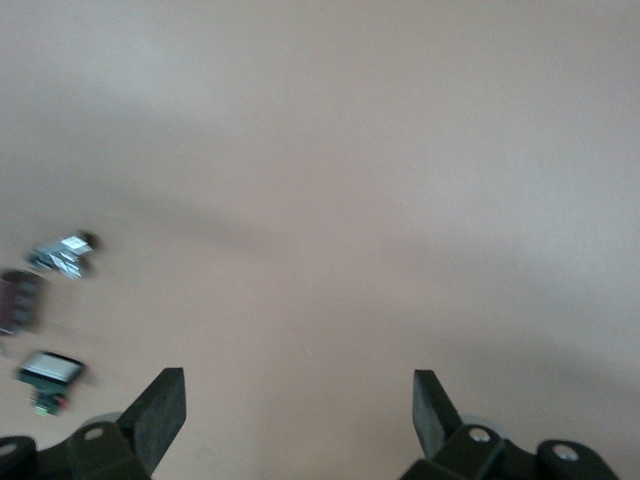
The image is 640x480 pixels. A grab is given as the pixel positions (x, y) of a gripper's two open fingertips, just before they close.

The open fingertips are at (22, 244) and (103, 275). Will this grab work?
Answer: Yes

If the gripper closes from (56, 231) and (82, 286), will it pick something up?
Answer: Yes

